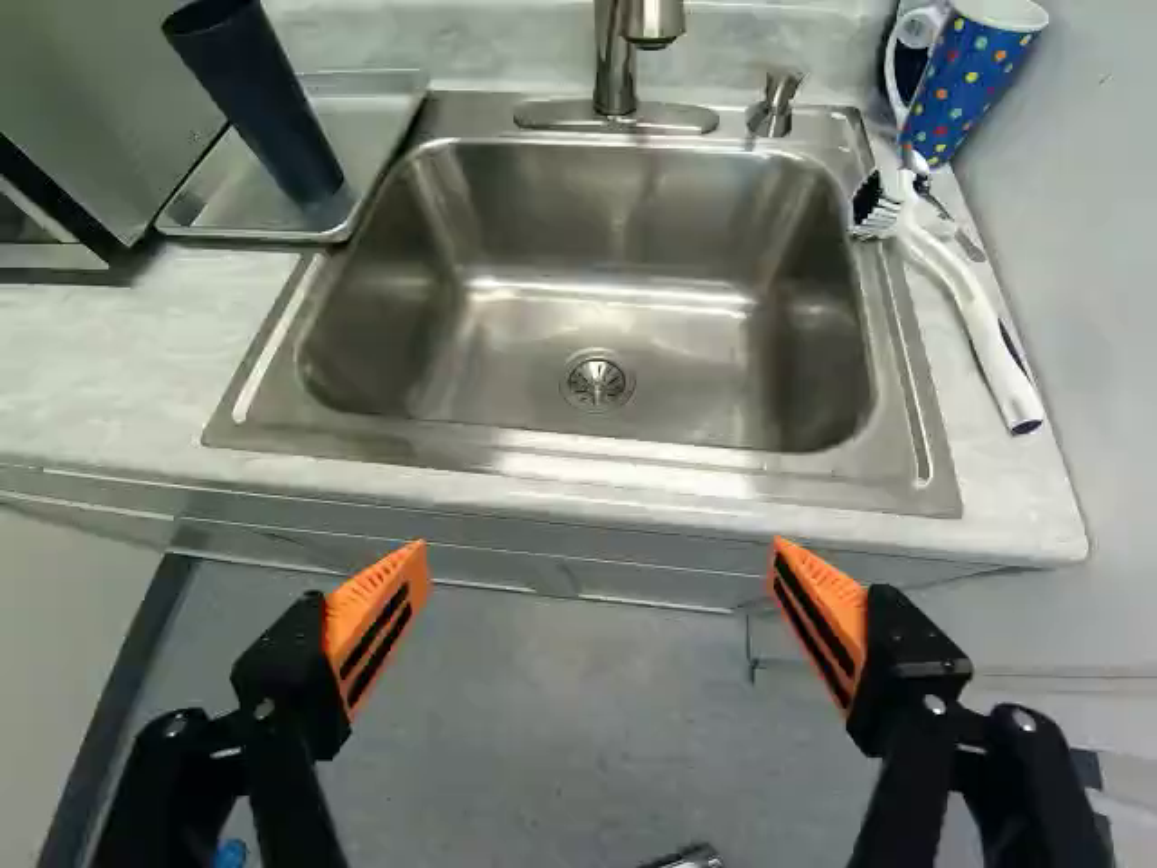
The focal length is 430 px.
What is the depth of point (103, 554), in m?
1.00
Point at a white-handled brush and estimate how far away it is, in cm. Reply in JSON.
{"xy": [881, 216], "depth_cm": 41.5}
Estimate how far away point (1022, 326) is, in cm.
39.3
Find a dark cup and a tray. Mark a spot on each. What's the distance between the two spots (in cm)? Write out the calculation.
Dark cup: pixel (223, 37), depth ≈ 35.0 cm
Tray: pixel (364, 107), depth ≈ 58.2 cm
Gap in the image plane ≈ 11.6 cm
Depth gap = 58.2 - 35.0 = 23.2 cm
Total distance = √(gap in the image plane² + depth gap²) = √(11.6² + 23.2²) = 25.9 cm
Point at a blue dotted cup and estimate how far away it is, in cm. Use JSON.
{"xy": [986, 37], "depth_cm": 37.2}
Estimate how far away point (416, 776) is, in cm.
98.8
